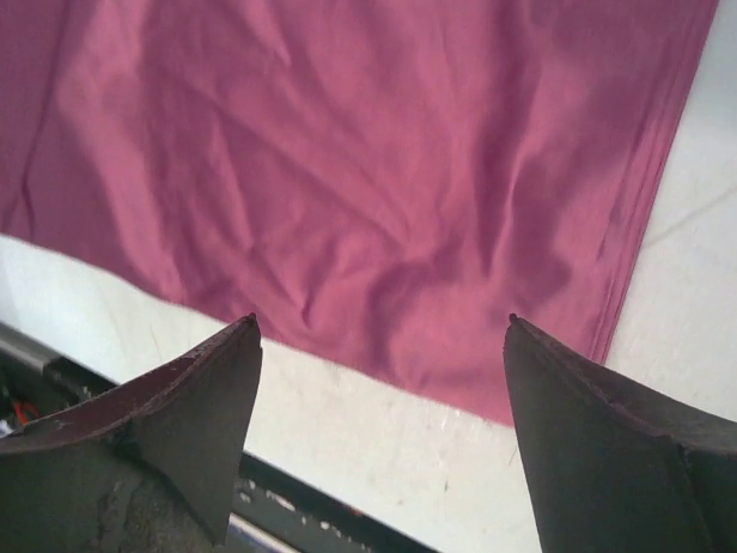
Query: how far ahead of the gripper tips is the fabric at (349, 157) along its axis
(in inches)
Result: 4.6 in.
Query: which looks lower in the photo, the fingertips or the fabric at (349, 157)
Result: The fingertips.
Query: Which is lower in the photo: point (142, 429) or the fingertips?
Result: Point (142, 429).
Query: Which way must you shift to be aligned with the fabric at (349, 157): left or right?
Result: Left.
